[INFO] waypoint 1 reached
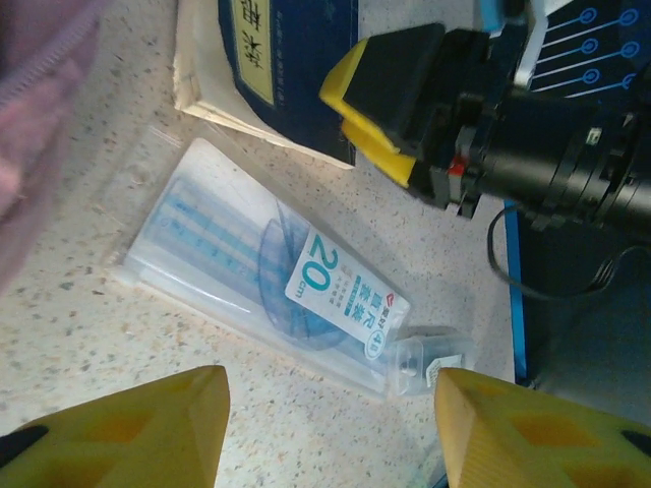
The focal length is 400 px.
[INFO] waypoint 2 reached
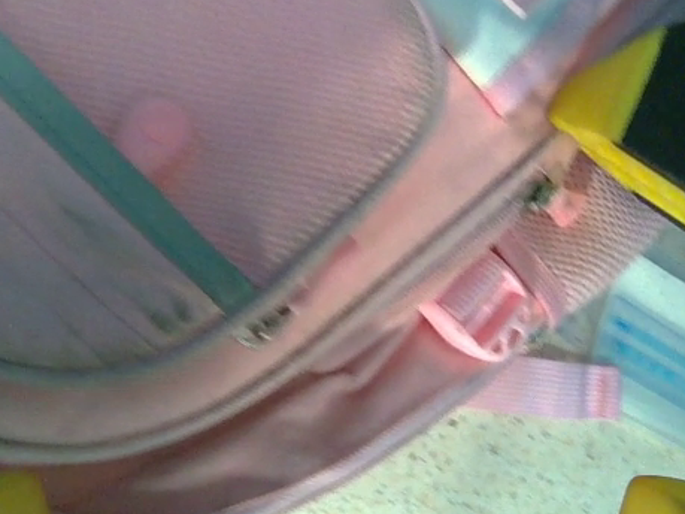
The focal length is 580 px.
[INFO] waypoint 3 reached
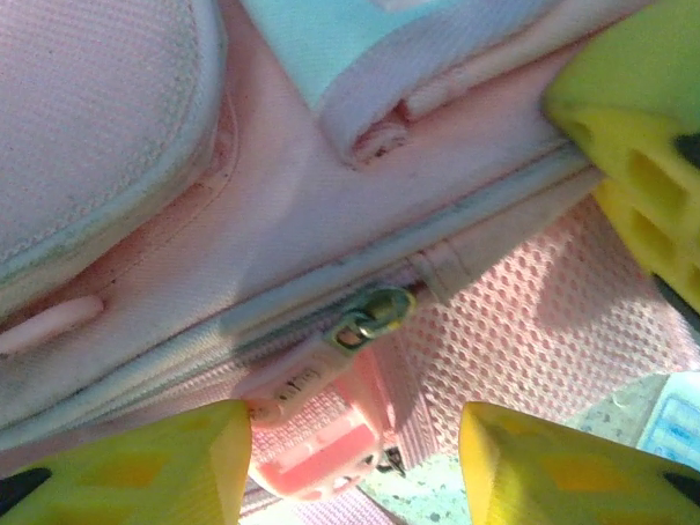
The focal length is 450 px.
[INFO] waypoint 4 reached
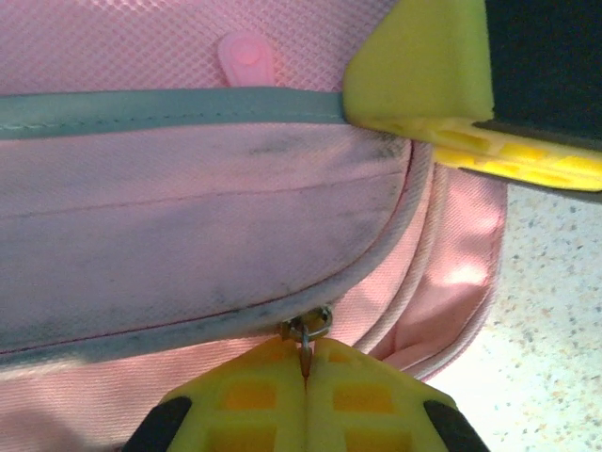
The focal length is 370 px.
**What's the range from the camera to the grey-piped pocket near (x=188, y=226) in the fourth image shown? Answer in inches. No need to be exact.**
around 4 inches

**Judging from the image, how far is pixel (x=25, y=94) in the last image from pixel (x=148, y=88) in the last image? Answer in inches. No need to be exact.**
around 1 inch

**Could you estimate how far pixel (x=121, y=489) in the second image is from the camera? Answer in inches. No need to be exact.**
around 7 inches

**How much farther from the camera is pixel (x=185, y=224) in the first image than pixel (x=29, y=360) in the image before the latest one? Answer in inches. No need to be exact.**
4 inches

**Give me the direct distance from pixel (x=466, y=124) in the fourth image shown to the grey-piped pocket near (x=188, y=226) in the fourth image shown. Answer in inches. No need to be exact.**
around 3 inches

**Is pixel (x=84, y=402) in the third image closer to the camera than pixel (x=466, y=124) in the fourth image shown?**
no

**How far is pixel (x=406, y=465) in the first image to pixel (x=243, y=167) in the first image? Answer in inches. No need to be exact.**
around 11 inches

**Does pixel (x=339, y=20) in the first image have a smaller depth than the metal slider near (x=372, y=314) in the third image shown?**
no

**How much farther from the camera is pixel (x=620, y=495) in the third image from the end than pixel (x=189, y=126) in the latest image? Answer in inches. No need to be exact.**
7 inches

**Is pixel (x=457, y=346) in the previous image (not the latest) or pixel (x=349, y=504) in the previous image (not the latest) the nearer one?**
pixel (x=457, y=346) in the previous image (not the latest)

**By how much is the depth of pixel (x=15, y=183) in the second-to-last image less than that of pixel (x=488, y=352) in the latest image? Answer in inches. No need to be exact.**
4 inches

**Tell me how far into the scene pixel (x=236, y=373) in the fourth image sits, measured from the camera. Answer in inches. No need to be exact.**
around 3 inches

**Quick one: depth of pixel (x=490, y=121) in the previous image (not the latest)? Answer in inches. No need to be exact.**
around 3 inches

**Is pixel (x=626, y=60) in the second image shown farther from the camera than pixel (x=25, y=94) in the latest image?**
yes

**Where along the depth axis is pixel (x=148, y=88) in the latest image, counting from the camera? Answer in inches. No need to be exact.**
around 4 inches

